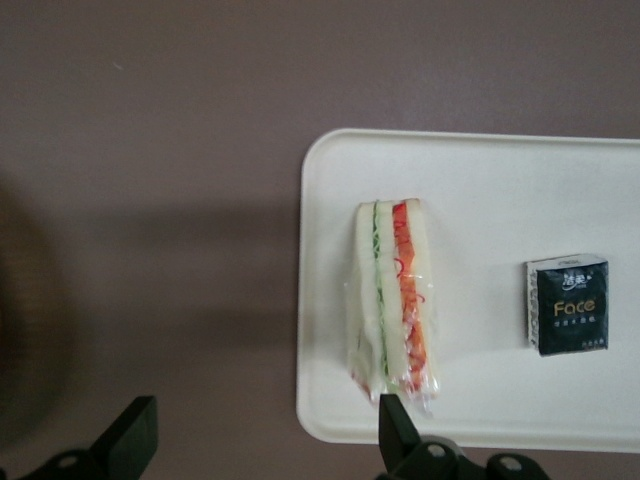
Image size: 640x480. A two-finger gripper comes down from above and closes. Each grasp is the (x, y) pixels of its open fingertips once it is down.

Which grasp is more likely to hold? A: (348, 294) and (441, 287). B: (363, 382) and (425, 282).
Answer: A

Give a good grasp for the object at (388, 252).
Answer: [[342, 296], [448, 296]]

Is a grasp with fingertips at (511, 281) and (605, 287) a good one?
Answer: Yes

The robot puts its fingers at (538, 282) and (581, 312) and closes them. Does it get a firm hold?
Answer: No

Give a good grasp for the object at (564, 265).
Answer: [[511, 263], [610, 268]]

